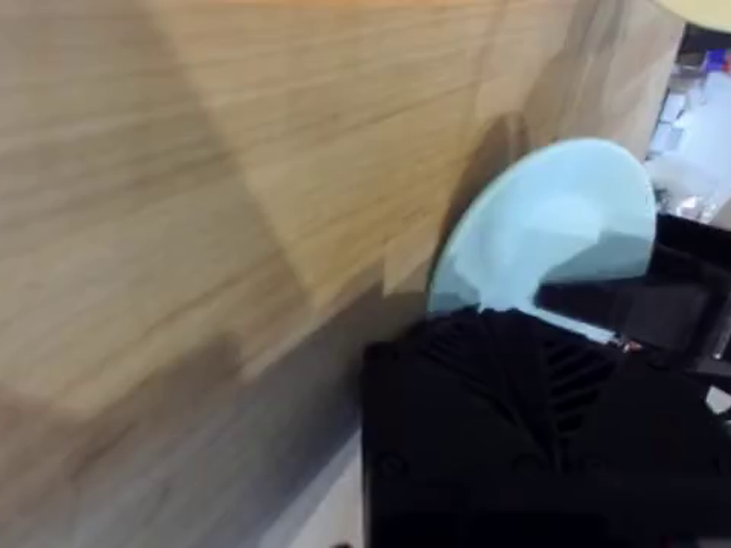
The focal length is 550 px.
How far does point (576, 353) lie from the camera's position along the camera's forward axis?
6.55 inches

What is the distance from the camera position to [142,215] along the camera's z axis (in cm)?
7.9

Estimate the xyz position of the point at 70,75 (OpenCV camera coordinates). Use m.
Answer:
(-0.035, -0.023, 0.064)

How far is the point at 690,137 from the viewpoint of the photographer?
7.250ft

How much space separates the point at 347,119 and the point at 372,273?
0.152ft

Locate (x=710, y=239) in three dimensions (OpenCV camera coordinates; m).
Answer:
(0.178, -0.018, 0.292)

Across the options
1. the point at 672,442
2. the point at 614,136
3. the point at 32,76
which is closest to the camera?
the point at 32,76

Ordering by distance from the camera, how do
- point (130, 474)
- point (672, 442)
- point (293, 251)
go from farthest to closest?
point (672, 442) → point (293, 251) → point (130, 474)

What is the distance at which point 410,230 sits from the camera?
0.17 metres

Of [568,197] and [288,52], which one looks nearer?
[288,52]

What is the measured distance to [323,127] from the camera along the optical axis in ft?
0.36

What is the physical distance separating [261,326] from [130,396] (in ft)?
0.10

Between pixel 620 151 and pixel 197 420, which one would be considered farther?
pixel 620 151

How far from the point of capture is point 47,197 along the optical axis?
66 millimetres

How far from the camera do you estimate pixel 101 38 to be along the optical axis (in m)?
0.07

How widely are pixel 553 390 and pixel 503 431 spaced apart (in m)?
0.02

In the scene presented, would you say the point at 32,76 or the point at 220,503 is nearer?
the point at 32,76

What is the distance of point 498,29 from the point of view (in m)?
0.18

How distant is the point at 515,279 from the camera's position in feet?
0.66

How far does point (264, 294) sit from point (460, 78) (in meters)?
0.09

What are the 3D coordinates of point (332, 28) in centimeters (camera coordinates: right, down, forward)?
(-0.6, -4.6, 10.4)

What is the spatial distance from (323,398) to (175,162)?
84mm

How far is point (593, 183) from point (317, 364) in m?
0.12
